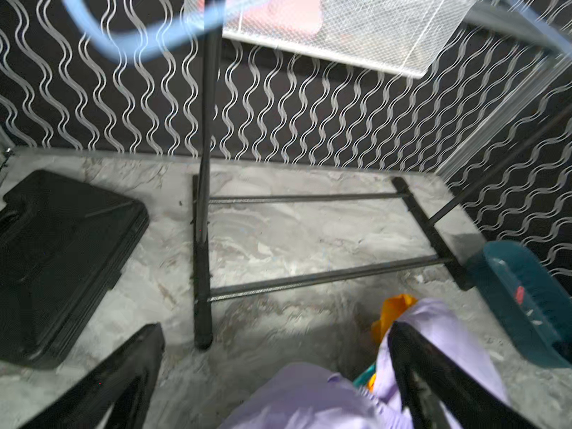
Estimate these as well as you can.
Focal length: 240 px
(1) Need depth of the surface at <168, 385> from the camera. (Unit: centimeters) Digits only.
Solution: 33.1
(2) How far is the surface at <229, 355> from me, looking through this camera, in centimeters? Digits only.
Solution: 37.1
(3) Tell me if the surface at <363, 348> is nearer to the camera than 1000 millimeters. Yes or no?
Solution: Yes.
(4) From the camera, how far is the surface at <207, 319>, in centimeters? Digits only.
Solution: 38.0
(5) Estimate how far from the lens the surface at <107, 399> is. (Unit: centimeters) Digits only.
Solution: 6.5
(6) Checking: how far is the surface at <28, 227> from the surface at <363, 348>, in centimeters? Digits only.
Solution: 54.6
